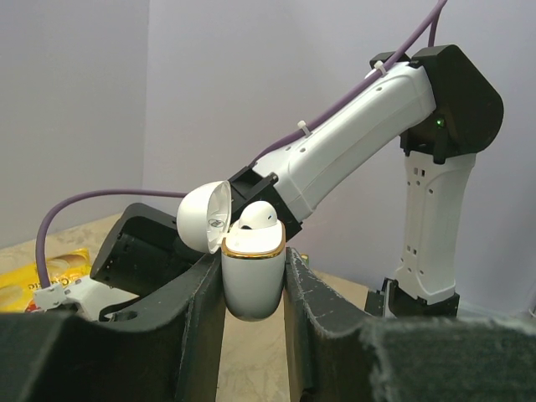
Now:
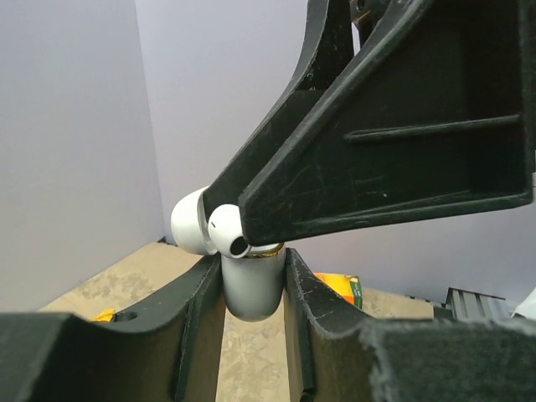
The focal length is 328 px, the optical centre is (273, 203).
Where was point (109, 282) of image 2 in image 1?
[83, 234]
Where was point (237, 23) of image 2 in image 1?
[236, 28]
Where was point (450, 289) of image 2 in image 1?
[386, 279]
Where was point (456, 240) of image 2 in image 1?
[394, 235]
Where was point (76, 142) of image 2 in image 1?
[77, 103]
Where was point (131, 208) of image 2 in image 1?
[114, 174]
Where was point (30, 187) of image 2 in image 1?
[30, 132]
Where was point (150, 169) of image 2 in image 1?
[137, 144]
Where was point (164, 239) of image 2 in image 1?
hidden
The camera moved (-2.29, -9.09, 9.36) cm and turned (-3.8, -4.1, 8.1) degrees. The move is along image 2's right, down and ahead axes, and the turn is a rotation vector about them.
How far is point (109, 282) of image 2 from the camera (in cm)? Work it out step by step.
Match in image 1: (83, 234)
Lens distortion: small
Corrected for the turn = (83, 234) rotated by (3.8, 4.1, -8.1) degrees = (119, 235)
Shift in y = 235 − 282 = -47 px
Pixels from centre = 235 − 203 = 32 px
Depth = (focal length × move down − pixels from centre × move ahead) / shift = (328 × (-9.09) − 32 × 9.36) / (-47) = (-2981.52 − 299.52) / (-47) = -3281.04 / (-47) = 69.8 cm
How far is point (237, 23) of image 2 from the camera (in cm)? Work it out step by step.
Match in image 1: (236, 28)
Lens distortion: small
Corrected for the turn = (236, 28) rotated by (3.8, 4.1, -8.1) degrees = (232, 6)
Shift in y = 6 − 23 = -17 px
Pixels from centre = 6 − 203 = -197 px
Depth = (focal length × move down − pixels from centre × move ahead) / shift = (328 × (-9.09) − (-197) × 9.36) / (-17) = (-2981.52 − (-1843.92)) / (-17) = -1137.6 / (-17) = 66.9 cm
